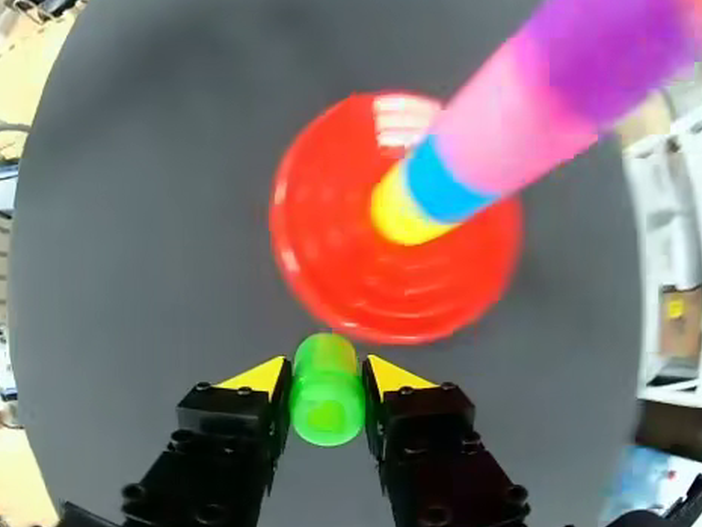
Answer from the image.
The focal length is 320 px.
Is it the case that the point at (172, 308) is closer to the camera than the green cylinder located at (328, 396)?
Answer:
Nope.
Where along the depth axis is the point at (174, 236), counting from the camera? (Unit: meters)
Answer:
0.194
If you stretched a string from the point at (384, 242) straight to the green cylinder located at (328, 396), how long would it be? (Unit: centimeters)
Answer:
11.3
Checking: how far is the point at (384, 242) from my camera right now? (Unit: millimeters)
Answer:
188
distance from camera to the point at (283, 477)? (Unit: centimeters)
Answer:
18.9
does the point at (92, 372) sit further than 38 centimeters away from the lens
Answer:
Nope.
